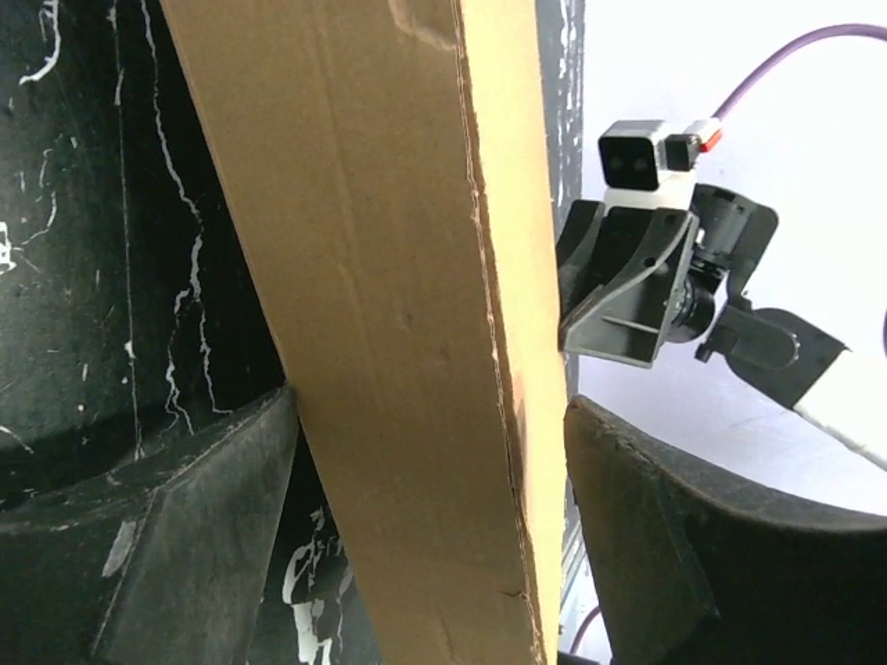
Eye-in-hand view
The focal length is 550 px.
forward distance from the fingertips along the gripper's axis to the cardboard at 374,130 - 1.4 centimeters
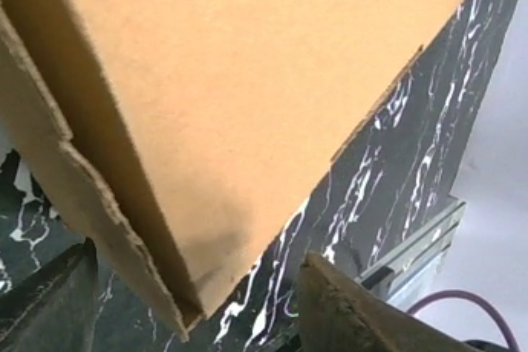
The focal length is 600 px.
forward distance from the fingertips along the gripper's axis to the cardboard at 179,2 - 0.6 centimeters
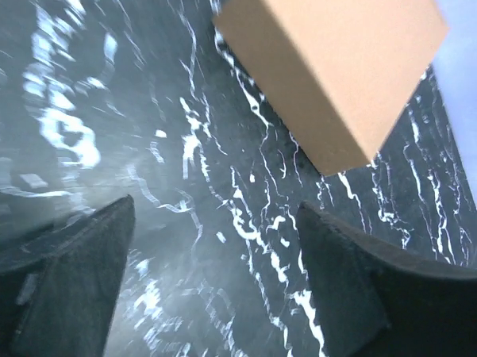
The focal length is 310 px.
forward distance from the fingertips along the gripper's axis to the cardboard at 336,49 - 16.5 centimeters
